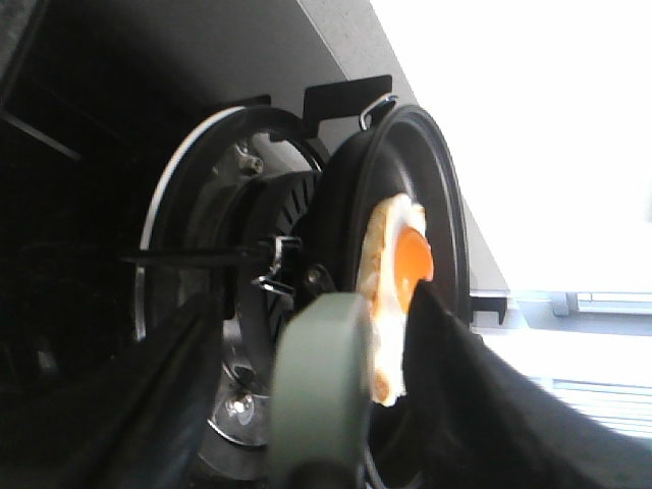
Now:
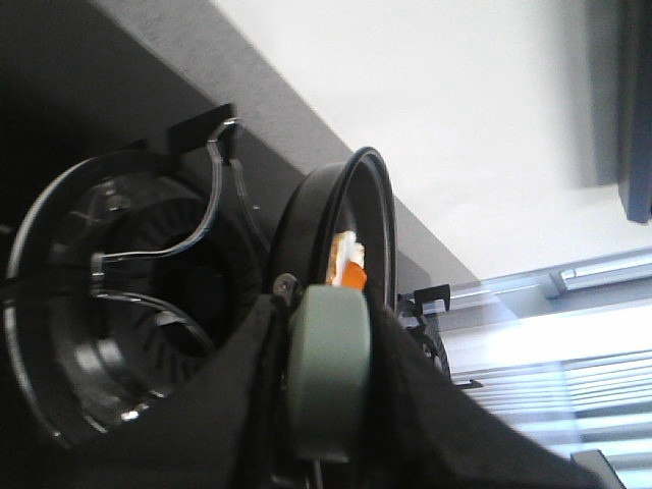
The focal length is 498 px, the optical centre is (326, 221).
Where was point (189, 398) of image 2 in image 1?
on the gripper
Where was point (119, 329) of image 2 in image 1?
[246, 311]
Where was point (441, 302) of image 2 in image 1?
[495, 314]
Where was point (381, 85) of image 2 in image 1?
[497, 76]
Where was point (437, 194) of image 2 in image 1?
[506, 199]
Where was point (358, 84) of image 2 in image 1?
[473, 70]
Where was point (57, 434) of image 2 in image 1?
hidden
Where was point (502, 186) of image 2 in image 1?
[577, 205]
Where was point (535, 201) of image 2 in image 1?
[603, 226]
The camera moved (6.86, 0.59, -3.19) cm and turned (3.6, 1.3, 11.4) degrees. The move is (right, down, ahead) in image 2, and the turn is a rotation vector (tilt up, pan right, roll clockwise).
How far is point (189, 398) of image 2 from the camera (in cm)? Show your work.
Same point in image 1: it moves with the camera, so can't triangulate
Depth by eye ≈ 7.4 cm
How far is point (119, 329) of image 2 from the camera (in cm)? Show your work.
Same point in image 1: (246, 311)
Lens distortion: small
With the camera's turn undone = (246, 311) rotated by (-3.6, -1.3, -11.4) degrees = (256, 359)
Parallax in x = 256 - 119 = 137 px
Pixels from centre = 256 - 326 = -70 px
Depth = (focal length · move right - pixels from centre · move ahead) / parallax = (498 · 6.86 - (-70) · (-3.19)) / 137 = (3416.28 - 223.3) / 137 = 3192.98 / 137 = 23.3 cm
